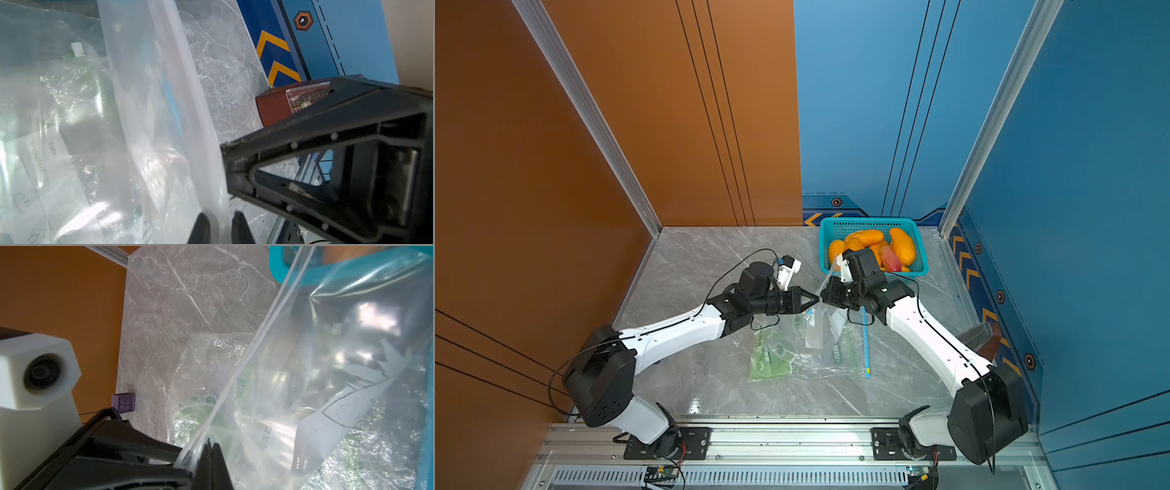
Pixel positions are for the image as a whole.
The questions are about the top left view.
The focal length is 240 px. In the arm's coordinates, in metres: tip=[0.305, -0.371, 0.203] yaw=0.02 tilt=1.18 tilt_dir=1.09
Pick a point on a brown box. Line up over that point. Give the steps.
Brown box: pixel (272, 108)
Where the gripper would land: (56, 222)
Error right in the image ≈ 0.334 m
Error up in the image ≈ 0.193 m
Image right, in the arm's axes = (cos(yaw), sin(yaw)) = (cos(0.02), sin(0.02)) = (1.000, 0.020)
Image up, in the arm's axes = (-sin(yaw), cos(yaw)) = (-0.020, 1.000)
Move = error right × image right + error up × image up = 0.334 × (1.000, 0.020) + 0.193 × (-0.020, 1.000) = (0.330, 0.200) m
New position = tip + move = (0.305, -0.371) + (0.330, 0.200) = (0.635, -0.171) m
Distance to move = √(0.330² + 0.200²) = 0.386 m
Lined up already (within 0.02 m)? 0.386 ≥ 0.02, so no
